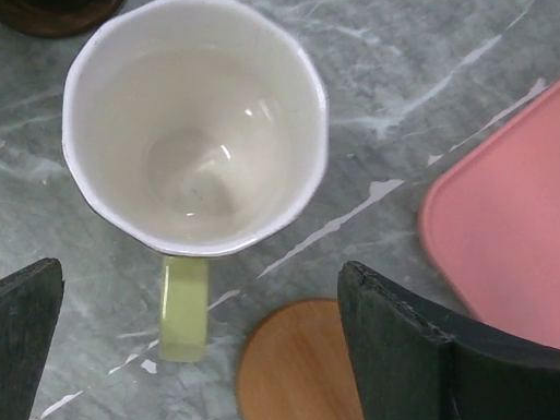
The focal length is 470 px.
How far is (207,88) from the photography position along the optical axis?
16.9 centimetres

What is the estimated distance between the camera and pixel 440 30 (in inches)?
11.81

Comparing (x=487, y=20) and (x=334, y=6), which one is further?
(x=487, y=20)

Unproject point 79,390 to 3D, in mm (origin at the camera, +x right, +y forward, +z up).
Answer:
(-106, 237, -95)

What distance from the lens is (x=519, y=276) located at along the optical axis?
0.293m

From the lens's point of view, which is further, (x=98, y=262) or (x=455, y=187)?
(x=455, y=187)

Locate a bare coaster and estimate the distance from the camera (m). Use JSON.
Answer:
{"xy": [304, 383], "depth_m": 0.258}

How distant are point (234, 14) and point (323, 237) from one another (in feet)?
0.495

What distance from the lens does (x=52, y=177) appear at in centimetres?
24.3

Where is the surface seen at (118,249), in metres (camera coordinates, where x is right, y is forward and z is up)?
(-0.088, 0.247, -0.021)

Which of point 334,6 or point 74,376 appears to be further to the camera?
point 334,6

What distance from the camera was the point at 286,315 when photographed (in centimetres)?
25.8

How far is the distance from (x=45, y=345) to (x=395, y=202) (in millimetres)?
209

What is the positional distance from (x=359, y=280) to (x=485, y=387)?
5.9 centimetres

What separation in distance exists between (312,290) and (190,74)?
0.488 feet

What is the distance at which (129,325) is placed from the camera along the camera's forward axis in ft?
0.805

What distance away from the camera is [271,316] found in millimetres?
258

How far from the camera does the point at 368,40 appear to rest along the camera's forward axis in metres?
0.289
